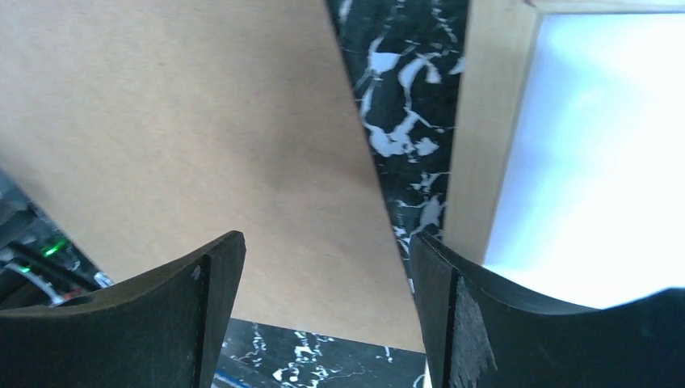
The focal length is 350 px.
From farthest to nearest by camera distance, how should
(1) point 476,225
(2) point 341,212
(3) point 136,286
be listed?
(2) point 341,212
(1) point 476,225
(3) point 136,286

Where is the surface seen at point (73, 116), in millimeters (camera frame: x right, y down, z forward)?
(-148, -44, 191)

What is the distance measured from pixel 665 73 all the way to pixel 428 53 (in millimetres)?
59

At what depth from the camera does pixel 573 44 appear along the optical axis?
0.09m

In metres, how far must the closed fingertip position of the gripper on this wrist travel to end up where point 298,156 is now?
0.04

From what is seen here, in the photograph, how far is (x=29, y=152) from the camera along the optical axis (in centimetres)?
23.6

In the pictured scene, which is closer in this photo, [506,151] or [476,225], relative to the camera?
[506,151]

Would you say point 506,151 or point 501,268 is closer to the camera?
point 506,151

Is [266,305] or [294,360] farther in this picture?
[294,360]

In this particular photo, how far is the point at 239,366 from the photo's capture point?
364 millimetres

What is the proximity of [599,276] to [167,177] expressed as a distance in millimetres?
209

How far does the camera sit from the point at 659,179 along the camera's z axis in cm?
10.2

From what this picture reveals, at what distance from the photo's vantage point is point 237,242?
0.14 metres

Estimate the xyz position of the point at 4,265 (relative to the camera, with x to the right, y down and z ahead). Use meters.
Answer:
(-0.372, 0.075, 0.381)

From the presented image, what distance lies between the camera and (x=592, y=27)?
0.283ft

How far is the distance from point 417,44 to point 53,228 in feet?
1.17

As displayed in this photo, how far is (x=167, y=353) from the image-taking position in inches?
3.26

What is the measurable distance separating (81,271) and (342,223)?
0.34 metres

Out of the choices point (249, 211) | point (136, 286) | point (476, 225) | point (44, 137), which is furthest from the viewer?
point (44, 137)

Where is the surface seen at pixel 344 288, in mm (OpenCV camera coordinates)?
(1, 52, 200)

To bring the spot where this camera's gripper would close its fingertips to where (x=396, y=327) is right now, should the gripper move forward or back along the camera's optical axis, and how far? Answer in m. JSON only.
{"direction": "forward", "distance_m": 0.057}

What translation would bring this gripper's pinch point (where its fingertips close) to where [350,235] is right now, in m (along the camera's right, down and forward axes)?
(0.012, 0.001, 0.021)

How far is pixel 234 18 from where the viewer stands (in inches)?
4.75

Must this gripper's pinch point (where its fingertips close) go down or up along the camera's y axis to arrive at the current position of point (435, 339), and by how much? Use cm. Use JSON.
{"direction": "down", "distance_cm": 2.7}

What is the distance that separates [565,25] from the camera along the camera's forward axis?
0.288 feet

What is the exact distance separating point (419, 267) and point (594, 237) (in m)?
0.06

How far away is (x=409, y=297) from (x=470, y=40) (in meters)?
0.13
